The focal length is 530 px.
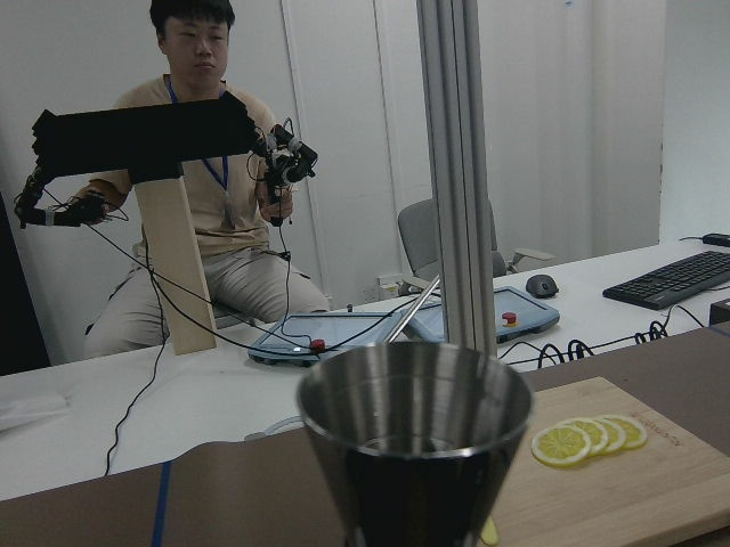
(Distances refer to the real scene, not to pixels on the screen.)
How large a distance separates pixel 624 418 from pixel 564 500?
15.1 cm

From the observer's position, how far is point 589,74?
8.059 feet

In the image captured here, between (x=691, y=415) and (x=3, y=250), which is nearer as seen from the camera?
(x=691, y=415)

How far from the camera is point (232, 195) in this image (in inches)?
63.08

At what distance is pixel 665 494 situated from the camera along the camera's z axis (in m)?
0.467

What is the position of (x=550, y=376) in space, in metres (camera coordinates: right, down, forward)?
(0.249, 0.135, 0.716)

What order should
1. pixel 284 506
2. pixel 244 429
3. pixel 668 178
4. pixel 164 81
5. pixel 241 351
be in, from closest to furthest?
pixel 284 506 → pixel 244 429 → pixel 241 351 → pixel 164 81 → pixel 668 178

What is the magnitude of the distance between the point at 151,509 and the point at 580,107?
2.521m

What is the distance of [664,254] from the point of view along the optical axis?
4.986 feet

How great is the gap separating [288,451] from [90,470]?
0.401m

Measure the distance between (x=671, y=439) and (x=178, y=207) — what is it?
0.989 meters

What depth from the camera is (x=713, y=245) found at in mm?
1551

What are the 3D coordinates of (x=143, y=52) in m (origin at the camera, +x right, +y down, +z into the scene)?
(-0.928, -0.934, 2.210)

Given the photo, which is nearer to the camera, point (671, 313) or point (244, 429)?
point (244, 429)

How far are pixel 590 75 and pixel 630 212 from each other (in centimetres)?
66.2

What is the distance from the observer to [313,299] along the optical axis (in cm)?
144.3

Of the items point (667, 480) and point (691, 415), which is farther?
point (691, 415)

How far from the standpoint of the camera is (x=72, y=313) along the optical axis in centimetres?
233.7

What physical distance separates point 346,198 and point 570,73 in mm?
1188

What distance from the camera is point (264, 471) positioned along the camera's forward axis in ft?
1.940

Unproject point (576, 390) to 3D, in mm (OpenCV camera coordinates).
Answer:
(257, 139, 647)

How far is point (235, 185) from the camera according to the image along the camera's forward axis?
1599 millimetres

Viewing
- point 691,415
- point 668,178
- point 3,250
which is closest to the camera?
point 691,415
